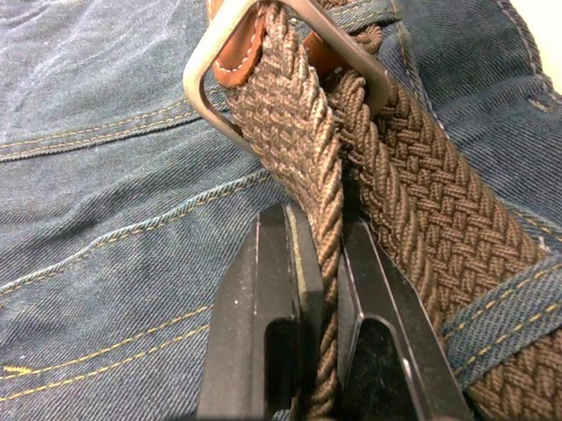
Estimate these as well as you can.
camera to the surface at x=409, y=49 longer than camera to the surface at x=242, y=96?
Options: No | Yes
Yes
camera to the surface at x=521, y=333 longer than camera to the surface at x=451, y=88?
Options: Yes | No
No
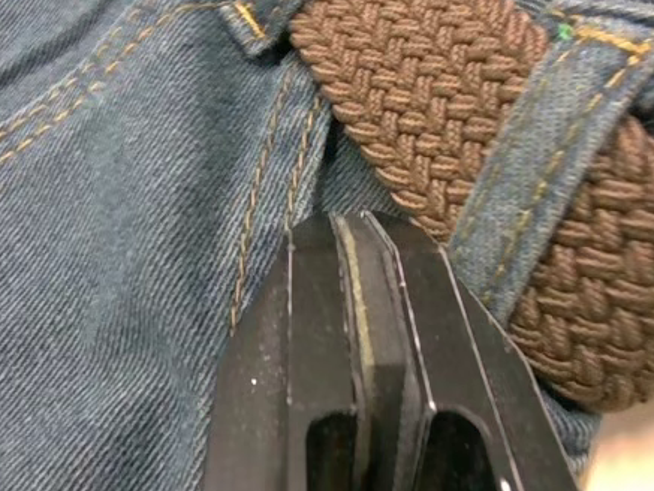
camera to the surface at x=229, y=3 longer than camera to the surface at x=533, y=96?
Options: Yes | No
Yes
